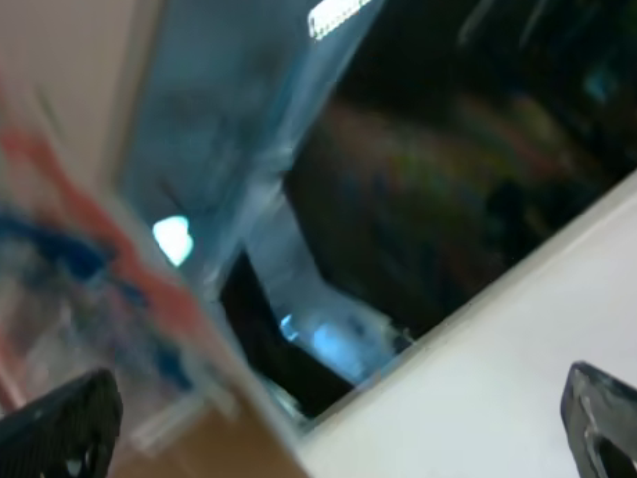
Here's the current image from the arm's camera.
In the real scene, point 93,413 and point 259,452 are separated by 111.2 cm, point to point.
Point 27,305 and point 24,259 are 14.0 cm apart.
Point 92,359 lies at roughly 107.8 cm from the camera.
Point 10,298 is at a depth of 110.4 cm.
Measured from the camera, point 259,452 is 108.6 cm away.
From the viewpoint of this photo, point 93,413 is 8.9 cm away.
